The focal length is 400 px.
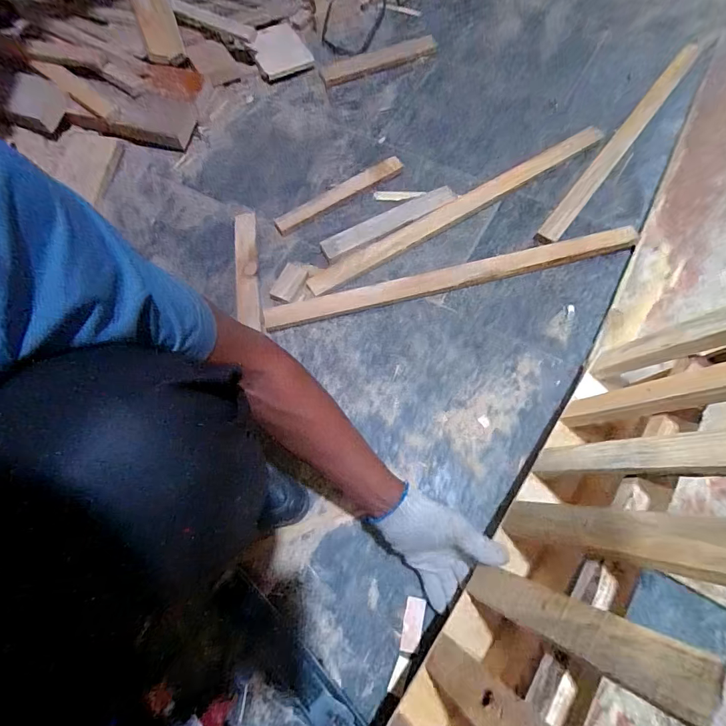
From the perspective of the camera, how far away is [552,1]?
101.4cm

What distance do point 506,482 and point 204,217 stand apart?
734 millimetres

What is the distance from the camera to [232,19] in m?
0.93

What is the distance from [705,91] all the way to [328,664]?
4.164 ft

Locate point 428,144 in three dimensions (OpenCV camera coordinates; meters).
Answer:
(0.138, -0.458, 0.828)

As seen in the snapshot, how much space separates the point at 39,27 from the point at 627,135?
4.303 feet

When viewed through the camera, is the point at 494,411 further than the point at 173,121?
No

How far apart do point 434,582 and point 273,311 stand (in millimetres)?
477

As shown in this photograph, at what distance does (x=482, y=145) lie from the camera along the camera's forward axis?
33.01 inches

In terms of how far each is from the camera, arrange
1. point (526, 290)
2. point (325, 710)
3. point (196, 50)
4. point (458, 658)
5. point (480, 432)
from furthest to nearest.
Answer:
point (196, 50) > point (526, 290) > point (480, 432) > point (325, 710) > point (458, 658)

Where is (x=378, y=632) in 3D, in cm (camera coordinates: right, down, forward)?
(1.9, 34.8, 51.1)

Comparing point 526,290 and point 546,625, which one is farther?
point 526,290

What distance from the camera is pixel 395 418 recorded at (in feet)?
2.00

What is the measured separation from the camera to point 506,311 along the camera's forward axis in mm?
671

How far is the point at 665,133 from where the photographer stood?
79.2 cm

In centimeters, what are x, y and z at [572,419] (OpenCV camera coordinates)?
(27.6, 7.4, 52.0)

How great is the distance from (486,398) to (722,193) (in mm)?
588

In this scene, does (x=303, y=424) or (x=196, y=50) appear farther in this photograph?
(x=196, y=50)

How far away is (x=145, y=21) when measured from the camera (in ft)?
3.24

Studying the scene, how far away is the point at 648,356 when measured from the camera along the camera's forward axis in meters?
0.48

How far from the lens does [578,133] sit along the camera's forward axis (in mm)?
806

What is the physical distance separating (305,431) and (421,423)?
0.798 ft

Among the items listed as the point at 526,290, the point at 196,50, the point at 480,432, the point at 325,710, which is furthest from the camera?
the point at 196,50
